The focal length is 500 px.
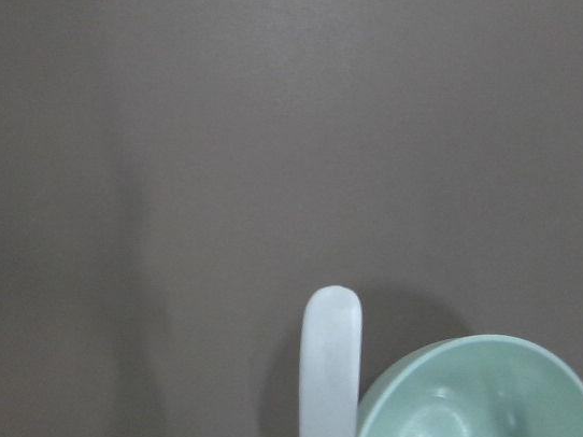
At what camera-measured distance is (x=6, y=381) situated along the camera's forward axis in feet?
0.760

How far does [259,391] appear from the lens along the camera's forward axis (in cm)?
25.6

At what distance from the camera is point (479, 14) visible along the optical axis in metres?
0.306

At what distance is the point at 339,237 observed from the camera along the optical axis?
273 millimetres

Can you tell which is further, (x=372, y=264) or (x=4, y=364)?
(x=372, y=264)

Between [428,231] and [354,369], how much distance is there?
0.174 m

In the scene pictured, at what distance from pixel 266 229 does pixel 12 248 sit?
0.123 m

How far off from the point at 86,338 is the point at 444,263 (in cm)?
19.4

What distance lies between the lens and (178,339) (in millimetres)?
250

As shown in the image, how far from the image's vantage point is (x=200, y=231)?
0.845ft

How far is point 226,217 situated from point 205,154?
0.115ft

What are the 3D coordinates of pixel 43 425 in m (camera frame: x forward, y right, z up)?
(0.233, -0.117, -0.097)

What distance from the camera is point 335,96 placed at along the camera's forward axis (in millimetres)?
281

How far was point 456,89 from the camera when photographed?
11.73 inches

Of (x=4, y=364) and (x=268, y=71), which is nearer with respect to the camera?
(x=4, y=364)

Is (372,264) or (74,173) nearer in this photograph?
(74,173)

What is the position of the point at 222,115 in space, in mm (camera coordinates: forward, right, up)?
(266, -37, 54)

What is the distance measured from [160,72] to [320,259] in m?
0.129

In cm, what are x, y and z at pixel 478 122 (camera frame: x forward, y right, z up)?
(29.9, 11.1, 5.7)

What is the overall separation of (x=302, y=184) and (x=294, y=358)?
93 millimetres

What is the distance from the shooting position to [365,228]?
0.909ft
